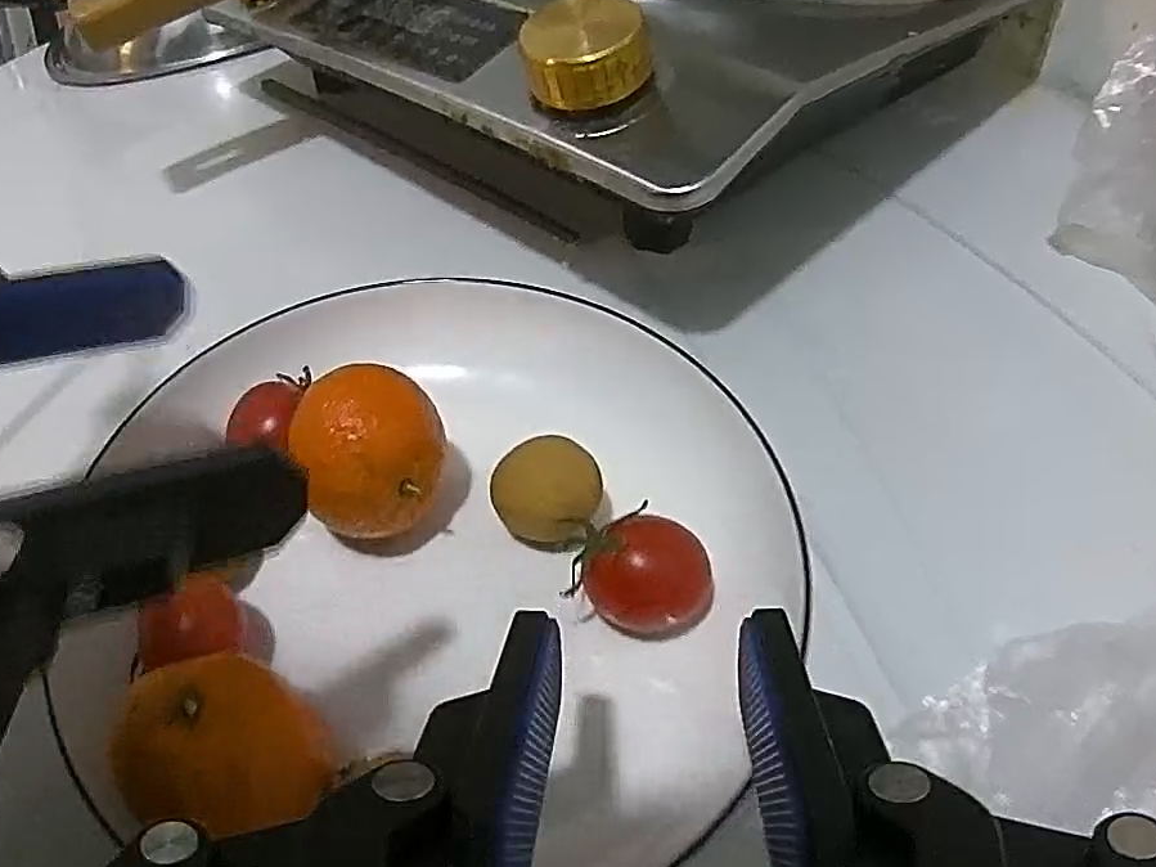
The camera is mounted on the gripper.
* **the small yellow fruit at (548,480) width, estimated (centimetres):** 2.6
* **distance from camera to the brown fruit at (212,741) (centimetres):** 11.2
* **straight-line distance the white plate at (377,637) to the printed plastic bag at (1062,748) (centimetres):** 15.1
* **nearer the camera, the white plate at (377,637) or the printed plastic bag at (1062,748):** printed plastic bag
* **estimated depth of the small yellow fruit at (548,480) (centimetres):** 17.9
